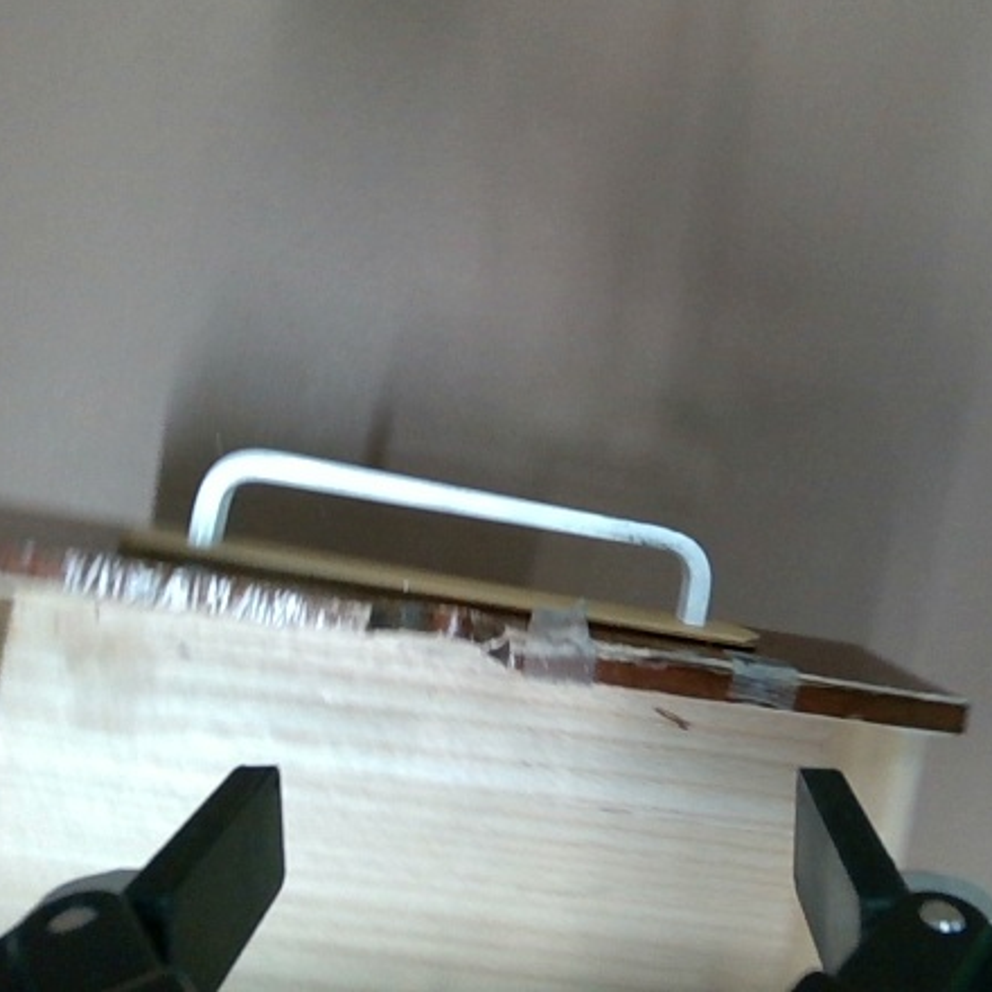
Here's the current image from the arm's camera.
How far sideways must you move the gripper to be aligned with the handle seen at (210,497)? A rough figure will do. 6 inches to the left, roughly.
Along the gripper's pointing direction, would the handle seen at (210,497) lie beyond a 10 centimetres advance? yes
